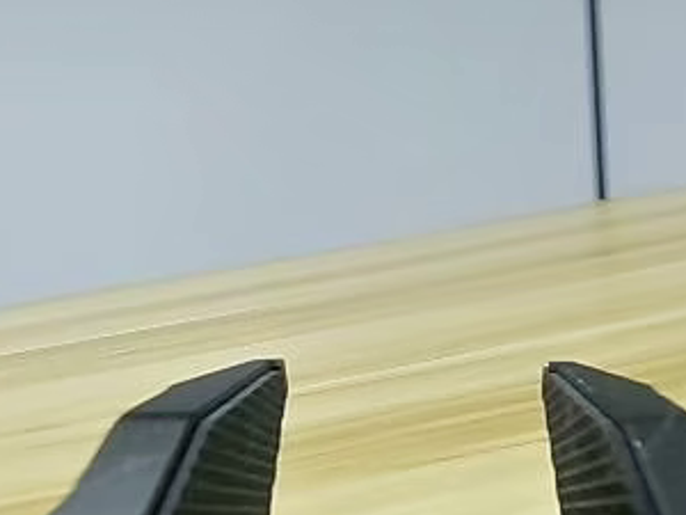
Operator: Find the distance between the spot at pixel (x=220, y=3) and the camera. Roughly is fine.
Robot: Around 47 inches
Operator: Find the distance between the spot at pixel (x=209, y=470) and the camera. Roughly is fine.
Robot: Around 3 inches
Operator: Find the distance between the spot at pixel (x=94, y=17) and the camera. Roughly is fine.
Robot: Around 48 inches
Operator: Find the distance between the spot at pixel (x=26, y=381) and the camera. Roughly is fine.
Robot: Around 23 inches
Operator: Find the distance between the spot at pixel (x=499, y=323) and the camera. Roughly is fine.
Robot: Around 20 inches
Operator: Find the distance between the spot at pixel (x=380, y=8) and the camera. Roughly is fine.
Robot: Around 47 inches
